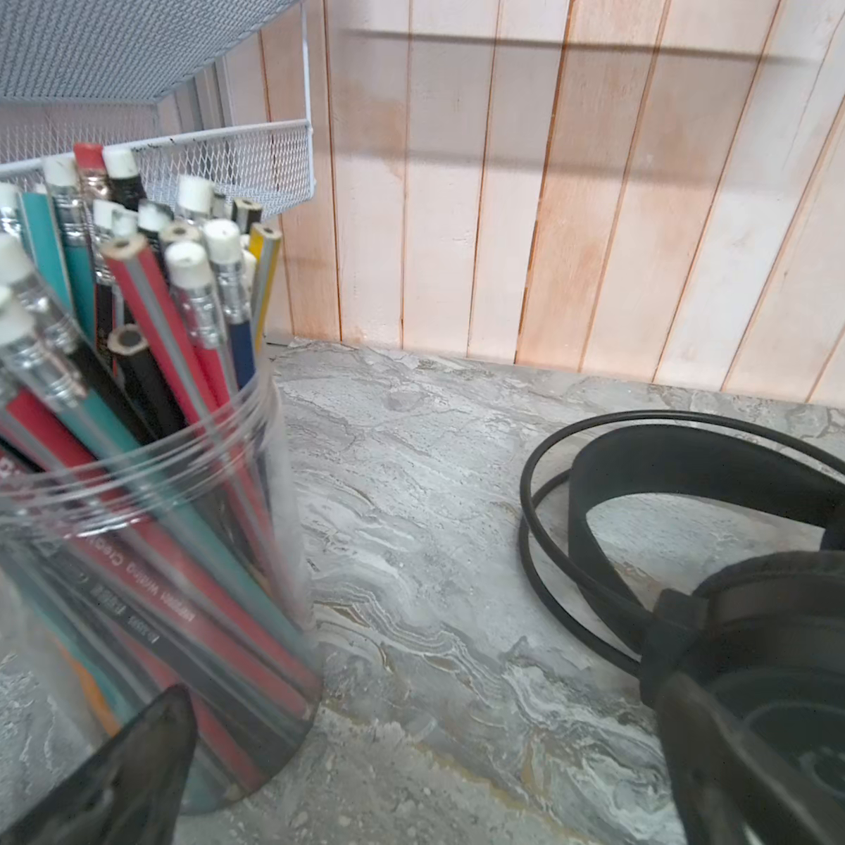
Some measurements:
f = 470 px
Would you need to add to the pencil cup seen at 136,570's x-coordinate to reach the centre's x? yes
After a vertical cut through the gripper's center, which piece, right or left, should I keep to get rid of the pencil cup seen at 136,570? right
